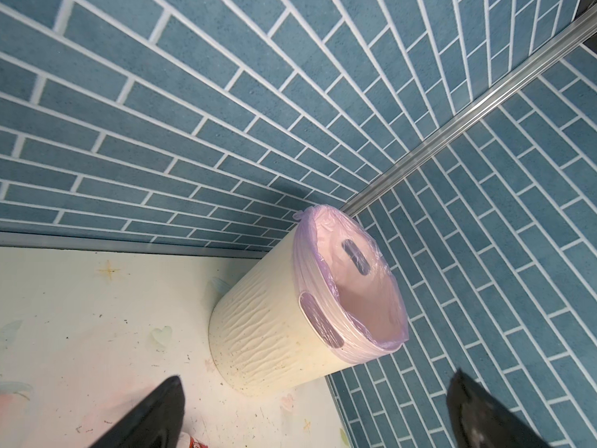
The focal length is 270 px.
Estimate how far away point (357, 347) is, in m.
0.383
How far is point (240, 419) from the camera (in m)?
0.497
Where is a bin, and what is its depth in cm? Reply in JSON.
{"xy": [313, 315], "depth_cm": 38.6}
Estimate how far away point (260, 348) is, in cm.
44.7
